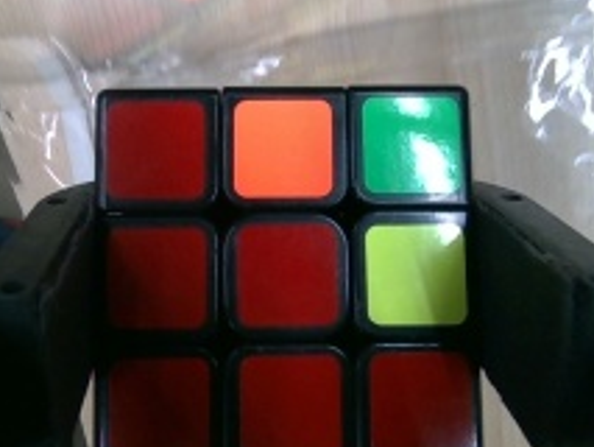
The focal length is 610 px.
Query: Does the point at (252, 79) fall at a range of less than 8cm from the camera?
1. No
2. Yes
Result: 1
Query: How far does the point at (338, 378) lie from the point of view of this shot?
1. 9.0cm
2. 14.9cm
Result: 1
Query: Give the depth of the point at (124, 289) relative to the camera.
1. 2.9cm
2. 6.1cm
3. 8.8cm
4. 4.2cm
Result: 3
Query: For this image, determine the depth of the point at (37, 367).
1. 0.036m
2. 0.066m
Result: 2
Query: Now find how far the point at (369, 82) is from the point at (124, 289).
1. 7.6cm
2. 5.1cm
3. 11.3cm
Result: 3
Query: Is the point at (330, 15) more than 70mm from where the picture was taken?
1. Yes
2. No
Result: 1
